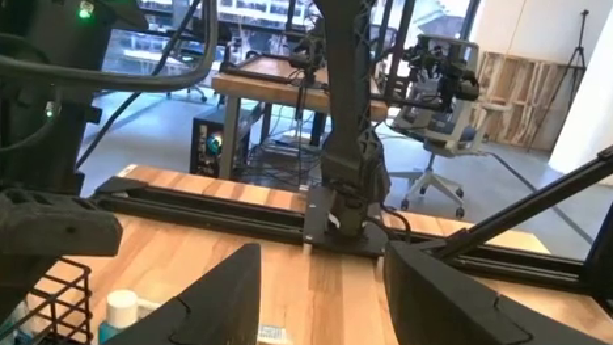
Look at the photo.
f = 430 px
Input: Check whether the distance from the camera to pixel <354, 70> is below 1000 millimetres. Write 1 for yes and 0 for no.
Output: 1
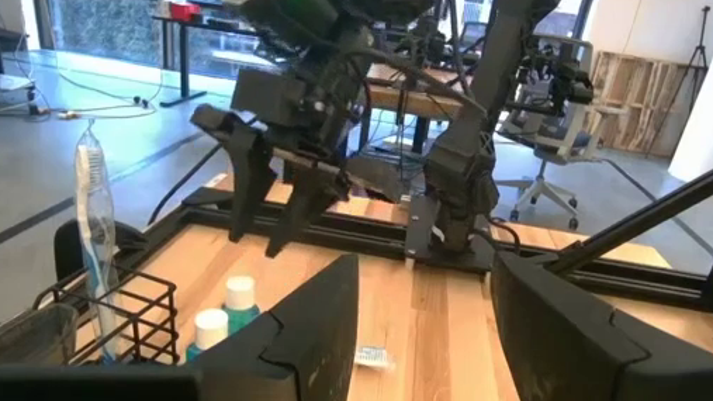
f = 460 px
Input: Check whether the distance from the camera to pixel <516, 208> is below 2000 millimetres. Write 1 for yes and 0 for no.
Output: 0
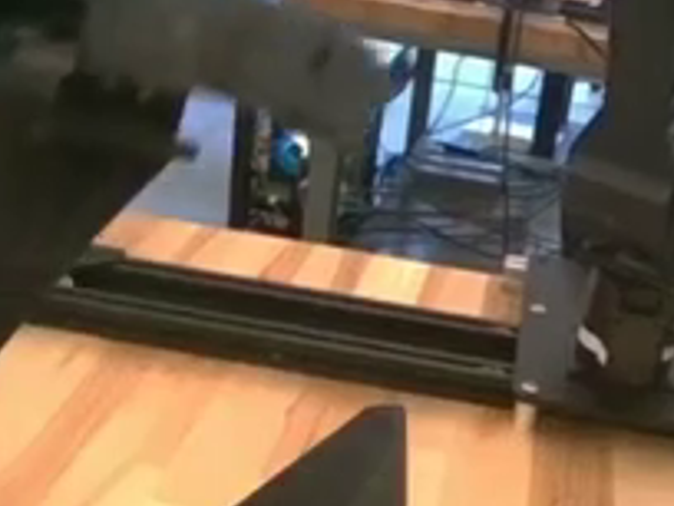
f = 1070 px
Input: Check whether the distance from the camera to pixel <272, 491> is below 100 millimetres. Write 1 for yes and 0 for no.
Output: 1
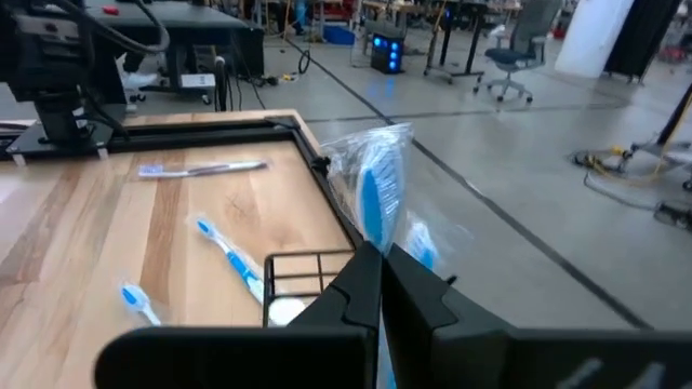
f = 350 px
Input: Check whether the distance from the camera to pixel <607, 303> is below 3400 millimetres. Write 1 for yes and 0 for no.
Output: 1
